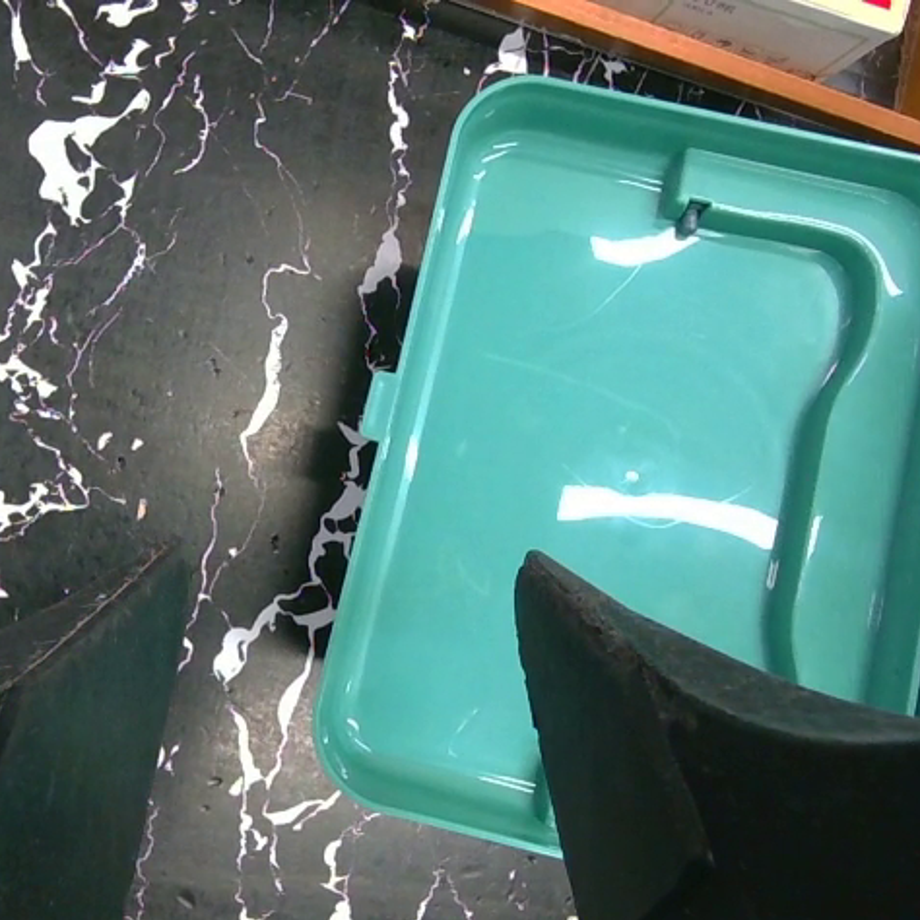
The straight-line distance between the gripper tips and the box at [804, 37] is 0.299 metres.
